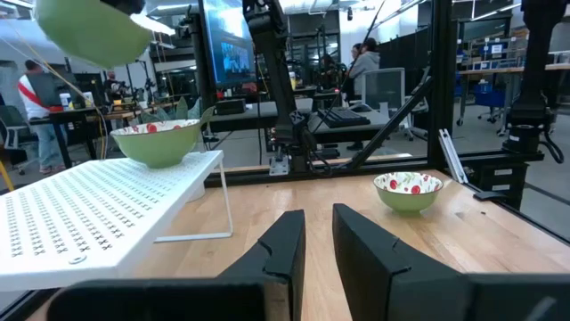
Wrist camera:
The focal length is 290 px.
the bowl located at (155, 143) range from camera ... 35.9cm
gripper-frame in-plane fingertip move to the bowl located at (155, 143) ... 17.6cm to the left; 4.4cm down
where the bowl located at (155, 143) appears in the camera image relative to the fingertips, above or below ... above
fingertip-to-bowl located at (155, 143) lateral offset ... 17.6cm to the left
